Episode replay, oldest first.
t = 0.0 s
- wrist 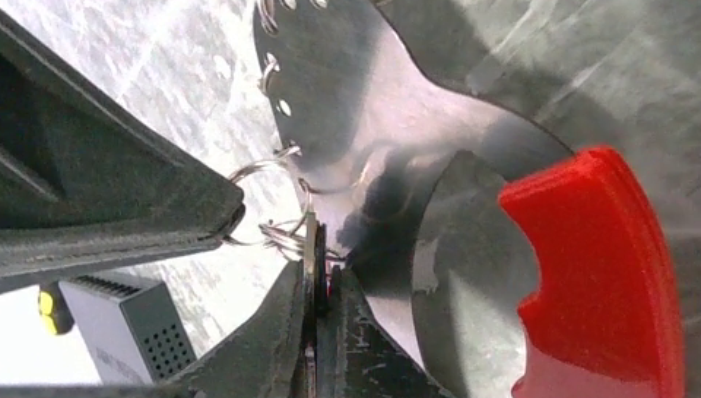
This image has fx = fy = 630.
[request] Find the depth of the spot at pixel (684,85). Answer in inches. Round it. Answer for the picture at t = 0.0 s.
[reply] 4 inches.
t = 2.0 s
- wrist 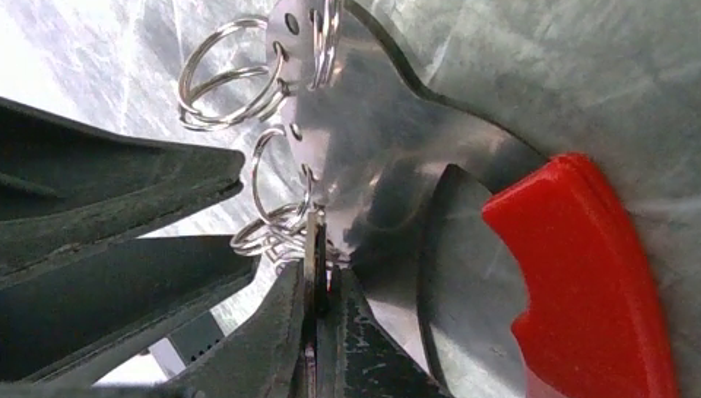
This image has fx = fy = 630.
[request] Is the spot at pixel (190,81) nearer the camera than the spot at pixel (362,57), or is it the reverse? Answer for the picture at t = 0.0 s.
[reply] The spot at pixel (362,57).
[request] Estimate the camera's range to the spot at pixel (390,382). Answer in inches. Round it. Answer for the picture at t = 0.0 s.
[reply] 3 inches.
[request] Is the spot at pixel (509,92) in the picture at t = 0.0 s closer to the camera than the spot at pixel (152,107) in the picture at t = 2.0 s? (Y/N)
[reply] Y.
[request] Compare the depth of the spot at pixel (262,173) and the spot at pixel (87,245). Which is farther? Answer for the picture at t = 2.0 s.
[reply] The spot at pixel (262,173).
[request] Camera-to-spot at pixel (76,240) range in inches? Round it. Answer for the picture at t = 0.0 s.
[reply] 5 inches.
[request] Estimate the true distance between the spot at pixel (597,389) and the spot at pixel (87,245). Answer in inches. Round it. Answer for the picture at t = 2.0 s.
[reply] 4 inches.
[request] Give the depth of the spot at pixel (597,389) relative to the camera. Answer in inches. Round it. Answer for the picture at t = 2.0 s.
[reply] 4 inches.
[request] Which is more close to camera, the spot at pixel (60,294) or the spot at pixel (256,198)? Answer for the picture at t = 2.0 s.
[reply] The spot at pixel (60,294).
